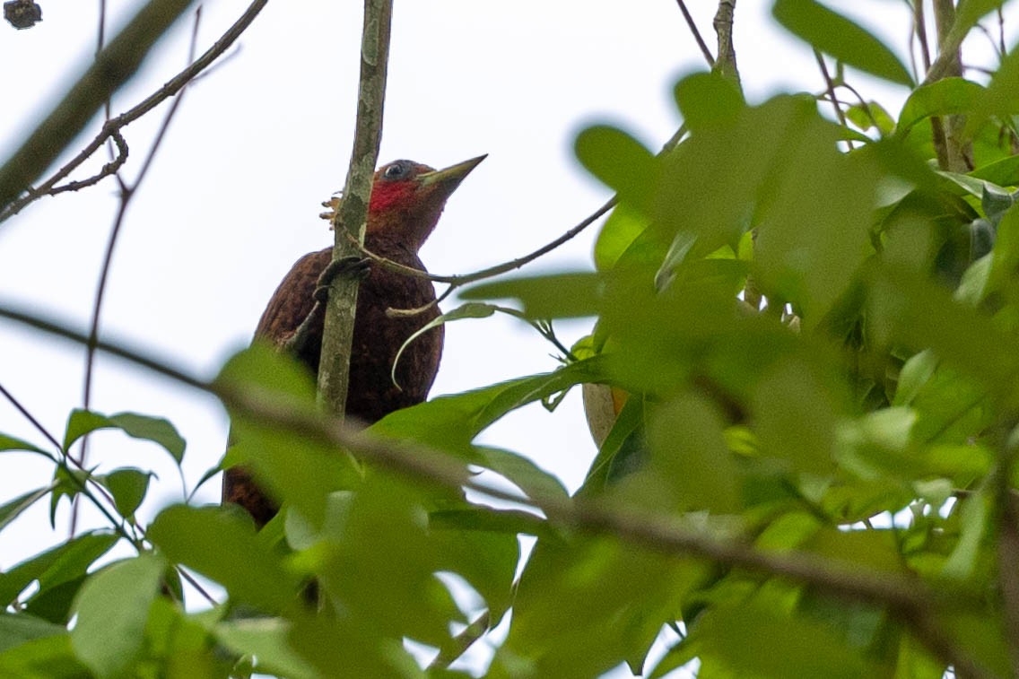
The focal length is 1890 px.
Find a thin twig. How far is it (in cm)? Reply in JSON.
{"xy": [831, 94], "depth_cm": 98.4}
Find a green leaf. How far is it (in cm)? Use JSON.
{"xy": [479, 408], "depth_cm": 77.5}
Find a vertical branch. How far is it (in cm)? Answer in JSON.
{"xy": [110, 247], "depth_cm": 84.3}
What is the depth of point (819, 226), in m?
0.53
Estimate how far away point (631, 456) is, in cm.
77.5
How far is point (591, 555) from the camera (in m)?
0.55
